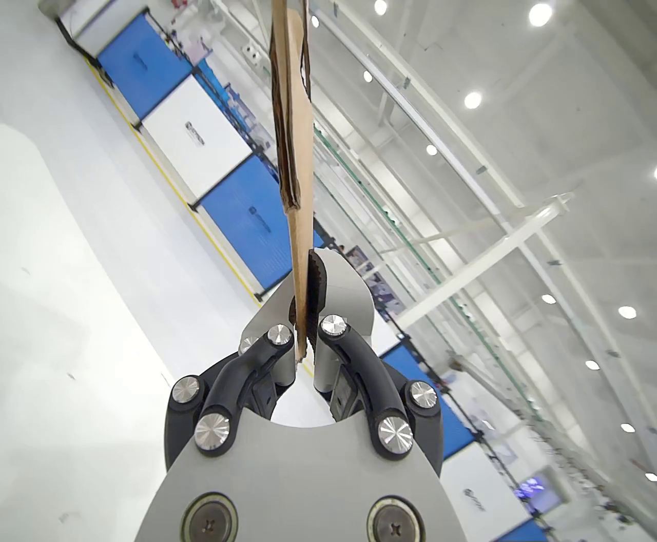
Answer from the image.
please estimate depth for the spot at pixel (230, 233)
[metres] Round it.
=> 2.89 m
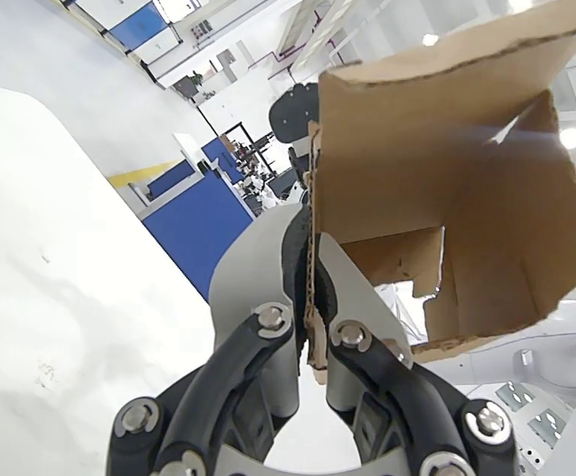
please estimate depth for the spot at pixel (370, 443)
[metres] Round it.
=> 0.08 m
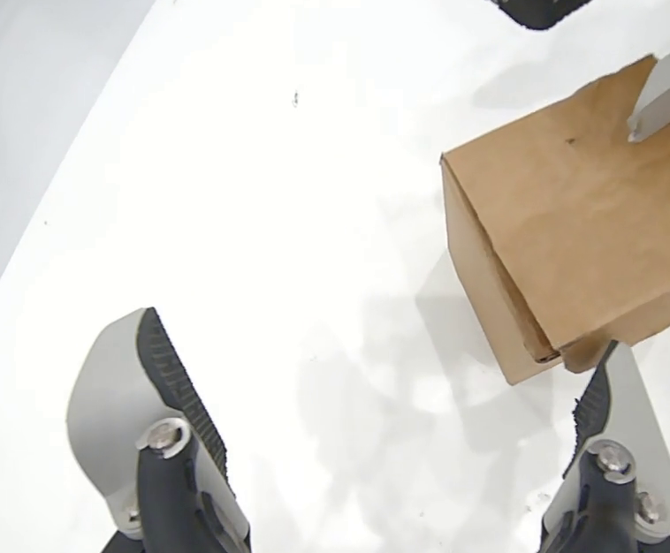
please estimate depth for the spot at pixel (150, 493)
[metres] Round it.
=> 0.07 m
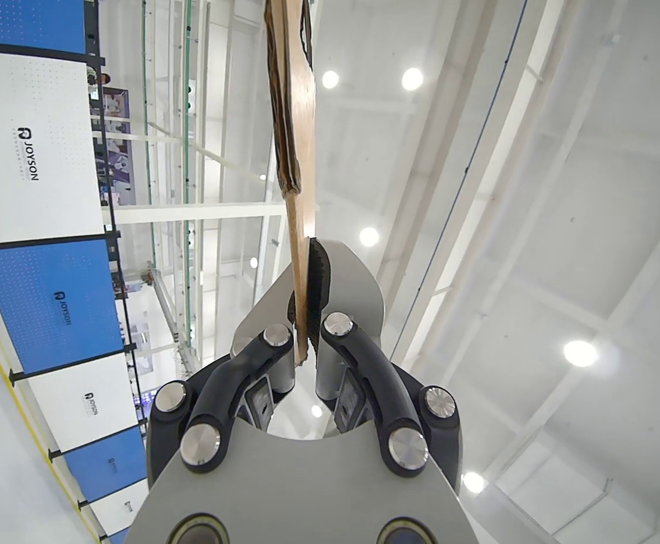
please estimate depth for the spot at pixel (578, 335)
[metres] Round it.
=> 3.14 m
